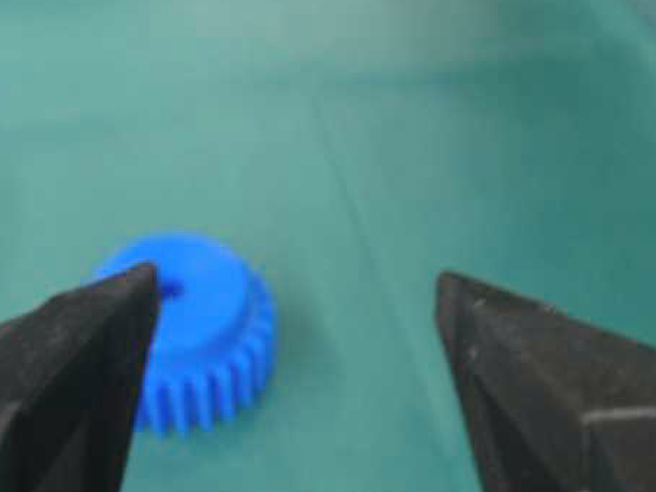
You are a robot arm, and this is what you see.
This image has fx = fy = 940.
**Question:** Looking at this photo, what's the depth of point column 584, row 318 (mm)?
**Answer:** approx. 413 mm

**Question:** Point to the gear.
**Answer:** column 198, row 328

